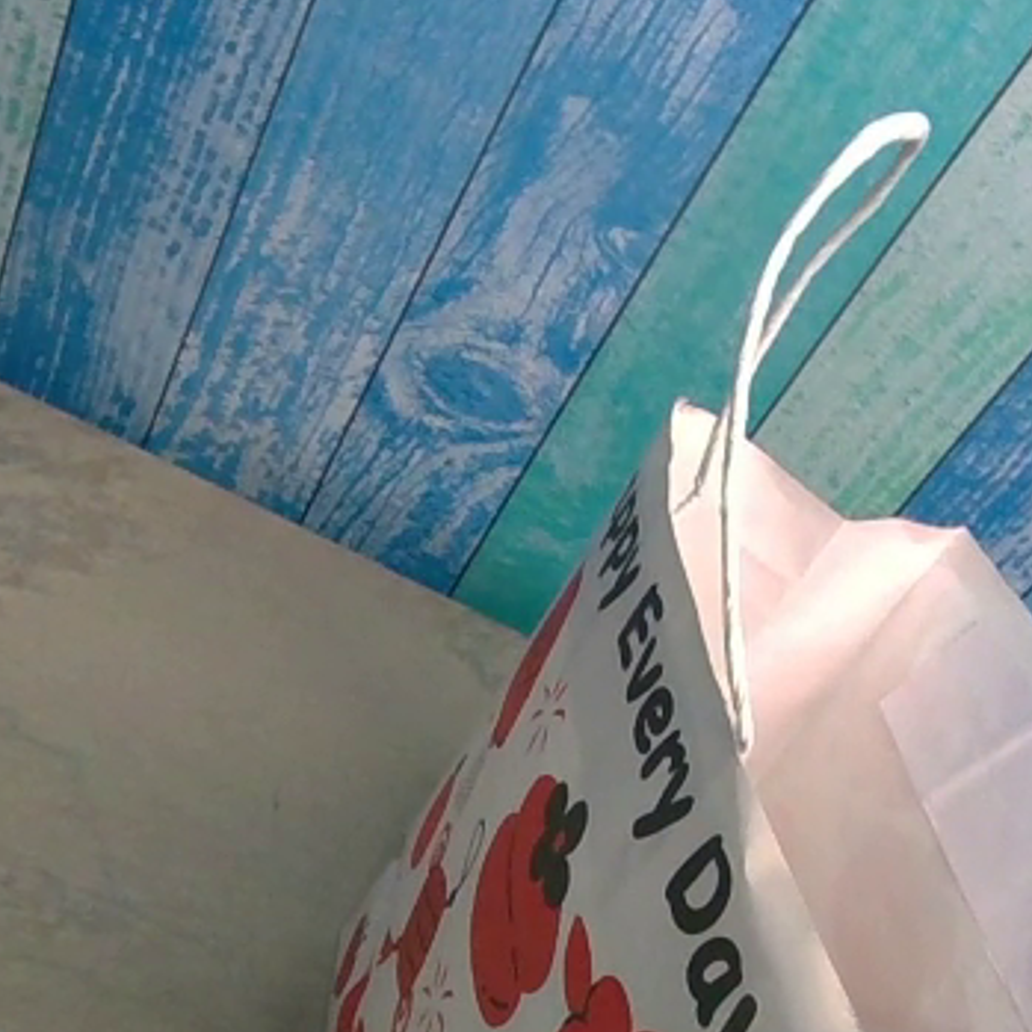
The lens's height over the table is 36.8 cm.
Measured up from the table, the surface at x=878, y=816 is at 19.9 cm.
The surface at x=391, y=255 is 15.1 cm above the table.
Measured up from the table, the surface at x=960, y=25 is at 36.3 cm.
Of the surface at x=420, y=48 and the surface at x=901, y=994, the surface at x=901, y=994 is lower.
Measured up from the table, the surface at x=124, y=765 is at 0.0 cm.
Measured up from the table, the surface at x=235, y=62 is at 19.5 cm.
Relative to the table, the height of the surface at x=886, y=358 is 22.9 cm.
